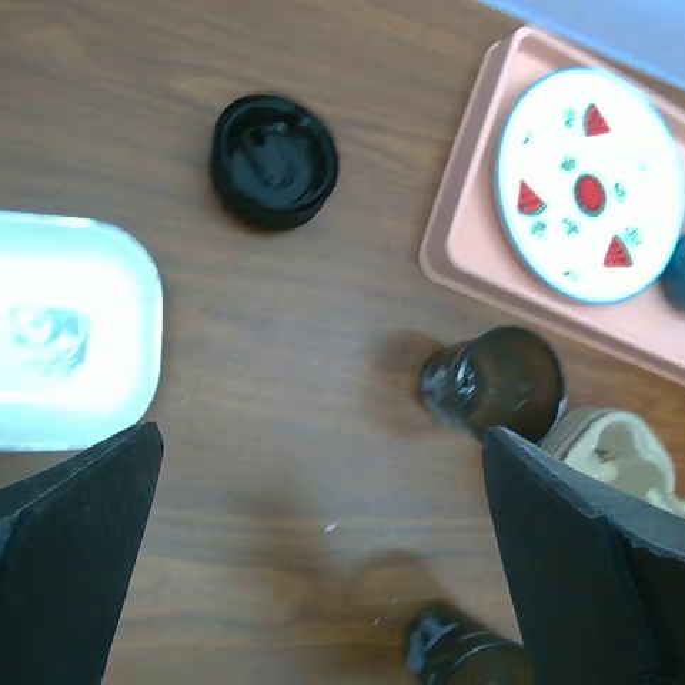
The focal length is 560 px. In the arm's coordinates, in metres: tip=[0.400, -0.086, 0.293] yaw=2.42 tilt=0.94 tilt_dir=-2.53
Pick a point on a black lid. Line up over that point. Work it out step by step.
Black lid: pixel (273, 150)
Spot straight below the gripper: (219, 401)
Gap right in the picture ≈ 0.032 m
Gap up in the picture ≈ 0.181 m
Picture right, in the arm's axes = (cos(yaw), sin(yaw)) = (cos(2.42), sin(2.42)) = (-0.751, 0.661)
Picture up, in the arm's axes = (-sin(yaw), cos(yaw)) = (-0.661, -0.751)
Move = gap right × picture right + gap up × picture up = 0.032 × (-0.751, 0.661) + 0.181 × (-0.661, -0.751) = (-0.144, -0.115) m
Goal = tip + move = (0.400, -0.086) + (-0.144, -0.115) = (0.256, -0.201) m
Distance to move = √((-0.144)² + (-0.115)²) = 0.184 m
Lined up to begin with (within 0.02 m)? 0.184 ≥ 0.02, so no
